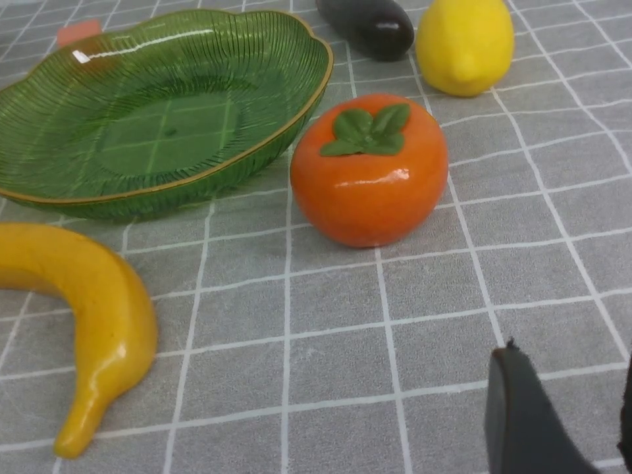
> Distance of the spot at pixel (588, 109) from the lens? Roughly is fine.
Depth: 38 cm.
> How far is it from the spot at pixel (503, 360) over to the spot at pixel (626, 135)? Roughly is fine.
The distance is about 30 cm.
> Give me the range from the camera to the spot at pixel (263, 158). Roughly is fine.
I'd say 36 cm.
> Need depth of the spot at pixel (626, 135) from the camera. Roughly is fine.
That's 35 cm.
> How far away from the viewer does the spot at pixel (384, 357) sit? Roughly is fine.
It's about 26 cm away.
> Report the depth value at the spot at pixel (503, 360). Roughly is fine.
About 10 cm.
